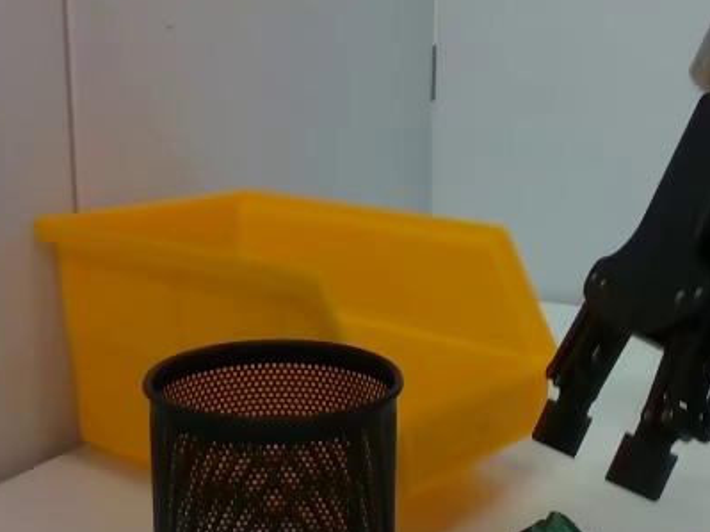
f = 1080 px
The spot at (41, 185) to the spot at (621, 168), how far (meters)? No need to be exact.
0.47
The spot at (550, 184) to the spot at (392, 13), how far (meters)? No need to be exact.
0.18
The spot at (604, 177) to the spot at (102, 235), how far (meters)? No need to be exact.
0.47
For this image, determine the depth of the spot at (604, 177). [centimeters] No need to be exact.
85
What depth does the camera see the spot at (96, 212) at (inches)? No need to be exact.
22
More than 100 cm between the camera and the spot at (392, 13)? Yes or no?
No
